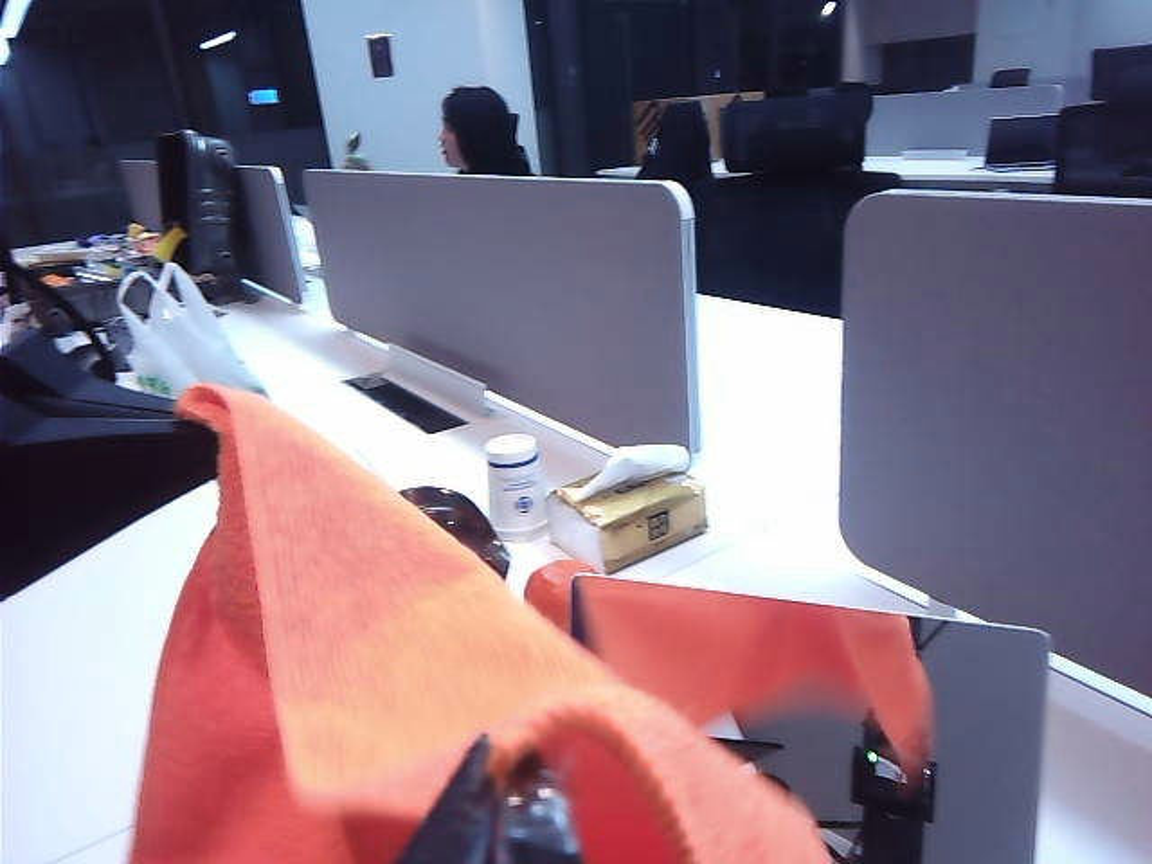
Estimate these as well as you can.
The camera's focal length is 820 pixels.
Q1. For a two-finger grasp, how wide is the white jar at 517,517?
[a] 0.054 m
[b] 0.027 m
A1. a

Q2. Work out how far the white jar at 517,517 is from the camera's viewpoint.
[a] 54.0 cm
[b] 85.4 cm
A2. b

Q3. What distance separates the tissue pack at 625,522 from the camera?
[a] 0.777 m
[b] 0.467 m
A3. a

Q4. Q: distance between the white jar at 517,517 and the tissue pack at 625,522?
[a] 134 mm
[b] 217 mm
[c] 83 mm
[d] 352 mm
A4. a

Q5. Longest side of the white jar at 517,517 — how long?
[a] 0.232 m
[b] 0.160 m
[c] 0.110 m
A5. c

